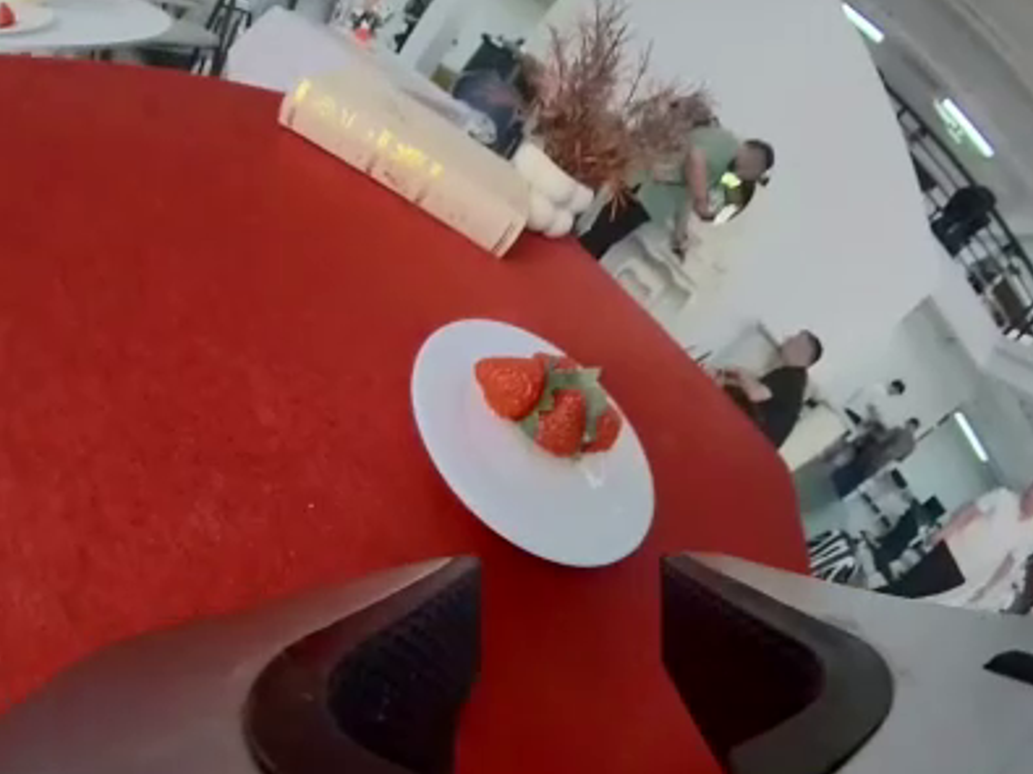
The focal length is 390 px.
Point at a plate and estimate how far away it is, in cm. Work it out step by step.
Position in the image: (547, 490)
Opposite edges: (430, 341), (632, 550)
Apparent size = √((632 - 430)² + (550 - 341)²) = 291 px
True size ≈ 14.3 cm
Depth = focal length · true size / apparent size = 390 · 14.3 / 291 = 19.2 cm
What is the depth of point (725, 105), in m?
2.436
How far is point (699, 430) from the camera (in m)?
0.381
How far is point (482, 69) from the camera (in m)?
2.311
